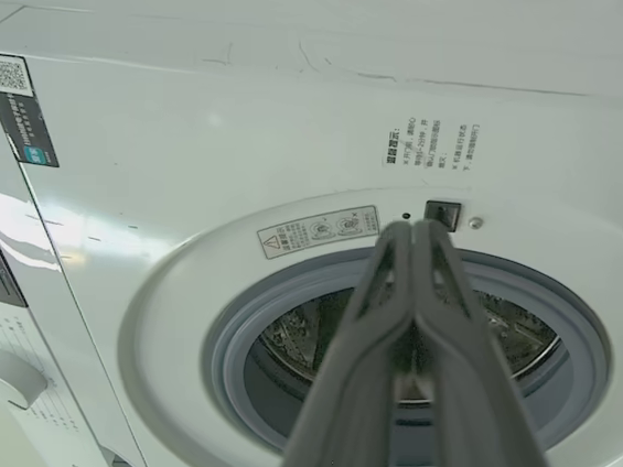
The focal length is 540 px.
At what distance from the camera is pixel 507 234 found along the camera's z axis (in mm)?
337

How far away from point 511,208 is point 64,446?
498 mm

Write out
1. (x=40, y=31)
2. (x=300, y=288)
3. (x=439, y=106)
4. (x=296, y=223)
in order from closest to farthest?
(x=439, y=106), (x=40, y=31), (x=296, y=223), (x=300, y=288)

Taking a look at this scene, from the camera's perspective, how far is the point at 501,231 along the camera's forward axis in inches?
13.26

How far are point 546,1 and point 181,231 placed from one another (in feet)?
0.956

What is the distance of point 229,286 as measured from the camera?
40.2 cm

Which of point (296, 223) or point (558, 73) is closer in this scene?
point (558, 73)

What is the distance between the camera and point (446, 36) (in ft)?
0.982

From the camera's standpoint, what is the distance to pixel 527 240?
339 millimetres

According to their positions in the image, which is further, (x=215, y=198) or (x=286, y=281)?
(x=286, y=281)

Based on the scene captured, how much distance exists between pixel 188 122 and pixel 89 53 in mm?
54

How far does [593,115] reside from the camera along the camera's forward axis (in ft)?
0.832

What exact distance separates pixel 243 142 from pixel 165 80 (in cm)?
4.7

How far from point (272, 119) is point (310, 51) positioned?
0.041 m

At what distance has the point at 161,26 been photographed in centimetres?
29.8

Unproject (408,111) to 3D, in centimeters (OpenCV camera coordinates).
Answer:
(4.8, -6.2, 26.9)

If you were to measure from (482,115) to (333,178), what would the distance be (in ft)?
0.290

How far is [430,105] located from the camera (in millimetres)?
264

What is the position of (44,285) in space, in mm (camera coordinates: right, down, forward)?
(-179, 35, 403)

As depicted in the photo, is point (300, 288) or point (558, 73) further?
point (300, 288)

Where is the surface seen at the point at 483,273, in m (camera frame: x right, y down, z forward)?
(0.117, 0.028, 0.362)

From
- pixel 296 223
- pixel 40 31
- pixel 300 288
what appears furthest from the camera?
pixel 300 288

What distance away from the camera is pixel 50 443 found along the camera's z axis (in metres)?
0.585
